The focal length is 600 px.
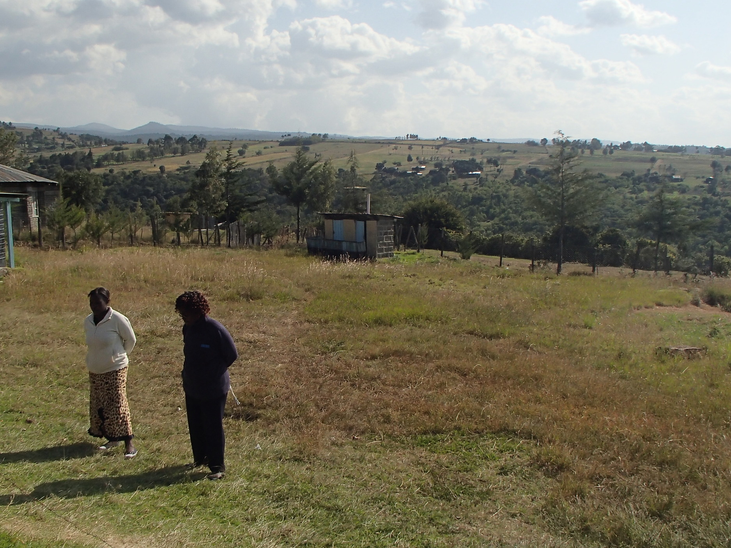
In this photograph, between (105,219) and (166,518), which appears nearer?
(166,518)

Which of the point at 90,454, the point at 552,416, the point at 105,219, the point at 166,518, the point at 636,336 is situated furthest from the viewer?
the point at 105,219

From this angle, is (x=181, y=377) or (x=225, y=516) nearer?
(x=225, y=516)

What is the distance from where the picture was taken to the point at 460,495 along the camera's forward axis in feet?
16.0

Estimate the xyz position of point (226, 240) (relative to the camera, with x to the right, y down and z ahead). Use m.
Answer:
(-7.03, -1.68, 29.87)

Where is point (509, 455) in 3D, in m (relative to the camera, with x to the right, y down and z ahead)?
(1.36, 1.72, 5.75)

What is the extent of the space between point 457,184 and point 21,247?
47676 mm

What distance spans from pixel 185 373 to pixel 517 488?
2937mm

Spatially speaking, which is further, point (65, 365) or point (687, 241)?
point (687, 241)

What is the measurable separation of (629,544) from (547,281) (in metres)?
15.0

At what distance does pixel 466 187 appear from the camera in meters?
58.5

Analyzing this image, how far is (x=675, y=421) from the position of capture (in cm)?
655

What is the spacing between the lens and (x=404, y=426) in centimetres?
638

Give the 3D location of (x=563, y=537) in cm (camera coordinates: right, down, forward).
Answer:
(139, 185, 427)

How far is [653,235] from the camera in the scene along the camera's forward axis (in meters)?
26.8

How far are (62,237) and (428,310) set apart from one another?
17.8m

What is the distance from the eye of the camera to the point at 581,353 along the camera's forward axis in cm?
970

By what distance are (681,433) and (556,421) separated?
1191 mm

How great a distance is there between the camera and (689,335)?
11.4 m

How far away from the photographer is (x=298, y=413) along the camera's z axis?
6721mm

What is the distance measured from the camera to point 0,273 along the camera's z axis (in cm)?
1528

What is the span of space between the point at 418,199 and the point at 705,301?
22.3 meters

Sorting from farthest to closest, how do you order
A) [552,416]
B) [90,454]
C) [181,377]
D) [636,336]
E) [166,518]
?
[636,336] → [181,377] → [552,416] → [90,454] → [166,518]
